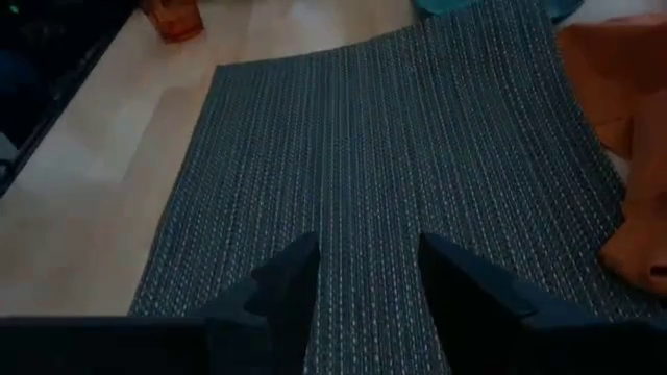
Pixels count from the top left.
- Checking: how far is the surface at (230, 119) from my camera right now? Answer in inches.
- Roughly 14.4 in.
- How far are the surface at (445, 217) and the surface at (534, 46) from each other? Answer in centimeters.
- Roughly 21.6 cm.
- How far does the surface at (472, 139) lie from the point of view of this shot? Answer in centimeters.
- Roughly 30.4 cm.
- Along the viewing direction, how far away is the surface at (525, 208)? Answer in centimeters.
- Roughly 25.4 cm.
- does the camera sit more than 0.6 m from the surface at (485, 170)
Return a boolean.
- False
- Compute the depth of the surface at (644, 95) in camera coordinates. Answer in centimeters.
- Roughly 26.3 cm.
